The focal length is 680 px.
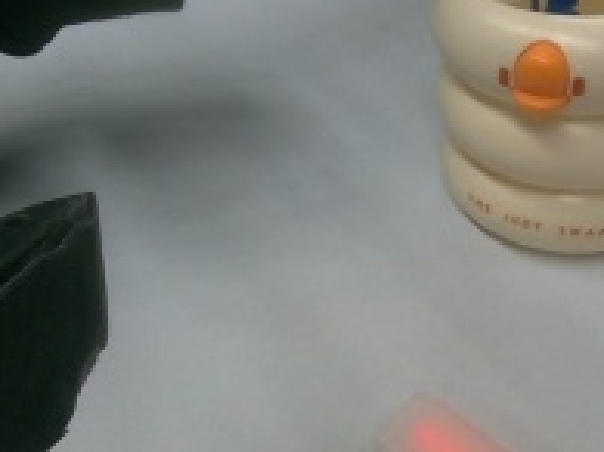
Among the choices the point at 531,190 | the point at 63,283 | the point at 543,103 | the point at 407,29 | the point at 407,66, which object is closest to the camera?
the point at 63,283

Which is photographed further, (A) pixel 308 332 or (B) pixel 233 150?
(B) pixel 233 150

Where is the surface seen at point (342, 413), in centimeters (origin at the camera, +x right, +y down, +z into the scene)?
(1.4, 6.2, 22.8)

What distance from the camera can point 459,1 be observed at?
0.709 feet

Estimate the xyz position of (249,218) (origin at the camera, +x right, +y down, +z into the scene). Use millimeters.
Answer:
(-23, -4, 305)

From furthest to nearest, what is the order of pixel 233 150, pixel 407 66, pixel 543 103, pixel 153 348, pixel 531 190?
pixel 407 66 → pixel 233 150 → pixel 153 348 → pixel 531 190 → pixel 543 103

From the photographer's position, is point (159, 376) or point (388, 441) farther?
point (159, 376)

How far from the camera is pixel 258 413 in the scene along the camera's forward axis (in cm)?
23.4

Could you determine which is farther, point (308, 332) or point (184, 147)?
point (184, 147)

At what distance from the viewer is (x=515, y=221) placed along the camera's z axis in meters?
0.24

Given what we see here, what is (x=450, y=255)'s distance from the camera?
267 millimetres

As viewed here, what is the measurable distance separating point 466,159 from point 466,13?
0.06 m

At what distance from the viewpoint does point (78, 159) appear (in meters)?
0.36

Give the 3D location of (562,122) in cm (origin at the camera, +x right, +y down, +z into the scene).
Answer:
(8.4, -3.3, 20.9)

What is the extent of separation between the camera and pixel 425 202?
29.0cm

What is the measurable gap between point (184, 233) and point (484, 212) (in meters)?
0.13

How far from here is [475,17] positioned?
0.21 m

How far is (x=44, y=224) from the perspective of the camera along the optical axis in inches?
3.21

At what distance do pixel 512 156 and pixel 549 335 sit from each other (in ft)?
0.21

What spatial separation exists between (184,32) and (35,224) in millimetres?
389

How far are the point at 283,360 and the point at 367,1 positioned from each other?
273mm

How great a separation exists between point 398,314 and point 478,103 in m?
0.08

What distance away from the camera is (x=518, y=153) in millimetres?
222
